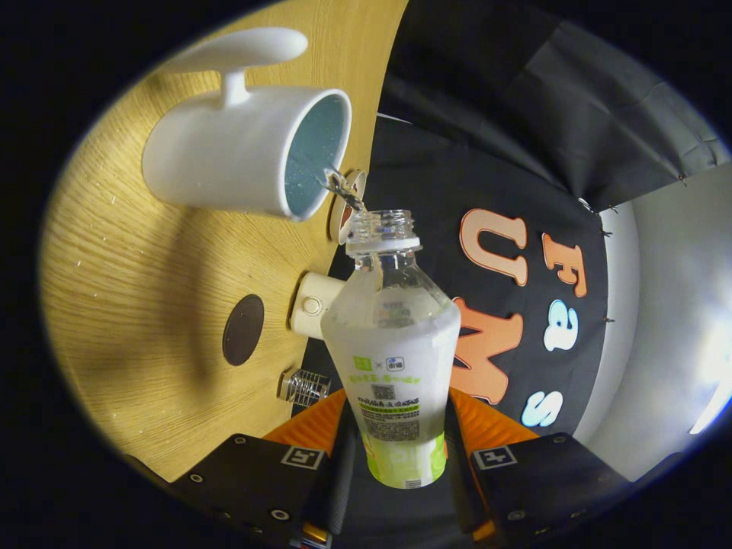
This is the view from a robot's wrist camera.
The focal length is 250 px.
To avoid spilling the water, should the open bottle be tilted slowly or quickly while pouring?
Slowly
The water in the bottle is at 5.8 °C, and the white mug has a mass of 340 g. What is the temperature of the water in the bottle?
The water in the bottle is at 5.8 °C.
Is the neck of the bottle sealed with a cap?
No
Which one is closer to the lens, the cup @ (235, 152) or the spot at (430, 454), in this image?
cup @ (235, 152)
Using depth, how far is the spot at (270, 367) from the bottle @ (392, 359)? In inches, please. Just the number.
14.7
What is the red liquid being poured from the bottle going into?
The liquid is clear, not red, and it is going into a white mug.
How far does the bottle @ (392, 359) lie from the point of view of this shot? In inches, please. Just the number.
3.2
